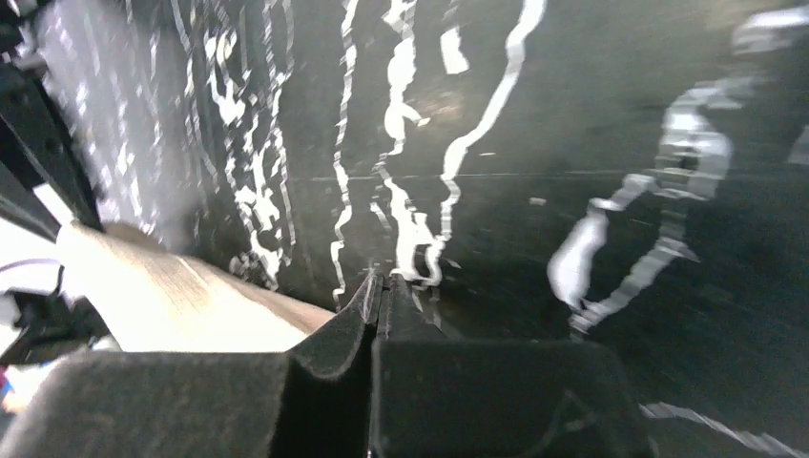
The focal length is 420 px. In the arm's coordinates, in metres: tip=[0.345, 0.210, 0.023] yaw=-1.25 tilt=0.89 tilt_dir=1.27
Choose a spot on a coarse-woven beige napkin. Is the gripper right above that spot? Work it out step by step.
Coarse-woven beige napkin: at (176, 305)
Where the gripper would land: (400, 273)
Gap right in the picture ≈ -0.108 m
Gap up in the picture ≈ -0.039 m
Picture right, in the arm's axes = (cos(yaw), sin(yaw)) = (cos(-1.25), sin(-1.25)) = (0.315, -0.949)
Picture up, in the arm's axes = (-sin(yaw), cos(yaw)) = (0.949, 0.315)
Move = gap right · picture right + gap up · picture up = -0.108 · (0.315, -0.949) + (-0.039) · (0.949, 0.315) = (-0.071, 0.090) m
New position = tip + move = (0.345, 0.210) + (-0.071, 0.090) = (0.274, 0.300) m
Distance to move = √((-0.071)² + 0.090²) = 0.115 m
Lined up (within 0.02 m)? 0.115 ≥ 0.02, so no
